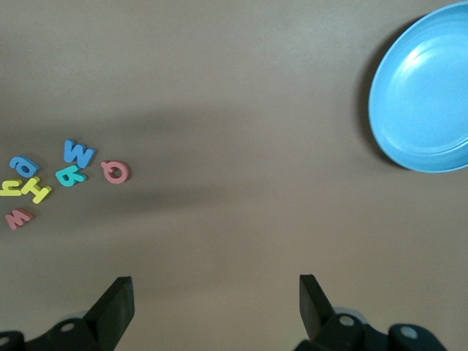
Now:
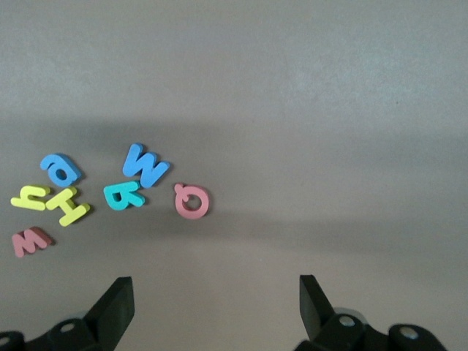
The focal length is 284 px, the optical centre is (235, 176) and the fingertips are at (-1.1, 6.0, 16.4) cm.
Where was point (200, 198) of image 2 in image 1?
[119, 168]
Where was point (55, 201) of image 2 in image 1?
[27, 187]
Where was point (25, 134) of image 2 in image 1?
out of view
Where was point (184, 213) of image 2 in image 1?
[112, 180]
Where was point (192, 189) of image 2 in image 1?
[113, 163]
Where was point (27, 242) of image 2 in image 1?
[16, 218]
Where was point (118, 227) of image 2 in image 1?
[72, 198]
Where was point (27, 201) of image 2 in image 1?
[8, 191]
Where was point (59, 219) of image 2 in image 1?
[32, 199]
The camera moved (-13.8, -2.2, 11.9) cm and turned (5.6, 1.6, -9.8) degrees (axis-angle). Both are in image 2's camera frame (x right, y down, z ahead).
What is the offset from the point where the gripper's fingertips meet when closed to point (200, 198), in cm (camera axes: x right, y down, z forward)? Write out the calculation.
In image 1: (119, 168)
Lens distortion: small
Corrected for the turn = (119, 168) rotated by (-5.6, -1.6, 9.8) degrees = (111, 175)
Parallax in x = 111 - 200 = -89 px
Pixels from centre = 111 - 235 = -124 px
Depth = (focal length * move right - pixels from centre * move ahead) / parallax = (284 * (-13.8) - (-124) * 11.9) / (-89) = (-3919.2 - (-1475.6)) / (-89) = -2443.6 / (-89) = 27.5 cm
Right of the camera = (x - centre x) * depth / focal length = (200 - 235) * 27.5 / 284 = -3.4 cm
Down from the camera = (y - centre y) * depth / focal length = (198 - 176) * 27.5 / 284 = 2.1 cm
From the fingertips = (right, down, depth) - fingertips = (-3.4, 2.1, 27.5) - (-1.1, 6.0, 16.4) = (-2.3, -3.9, 11.1) cm
Between the fingers? no
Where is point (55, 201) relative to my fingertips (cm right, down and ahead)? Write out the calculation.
In image 1: (27, 187)
Lens distortion: too large to triangulate
Depth ~ 27.2 cm
Right of the camera ~ -17.4 cm
Down from the camera ~ 2.4 cm
From the fingertips = (right, down, depth) - fingertips = (-17.4, 2.4, 27.2) - (-1.1, 6.0, 16.4) = (-16.3, -3.6, 10.8) cm
Between the fingers? no
